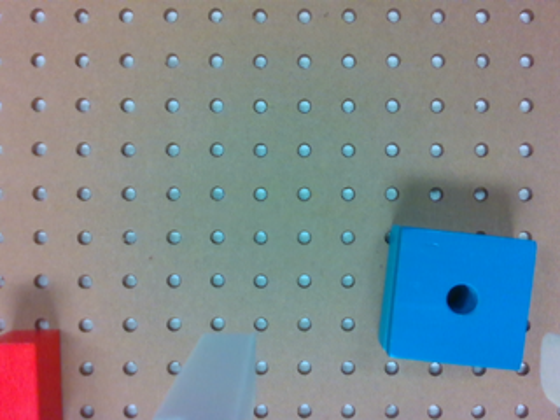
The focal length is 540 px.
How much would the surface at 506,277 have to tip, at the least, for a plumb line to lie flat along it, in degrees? Approx. 90 deg.
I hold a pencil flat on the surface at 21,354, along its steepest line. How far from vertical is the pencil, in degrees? Approx. 85 deg.
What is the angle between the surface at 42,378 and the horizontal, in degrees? Approx. 89 deg.
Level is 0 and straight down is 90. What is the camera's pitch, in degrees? Approx. 88 deg.
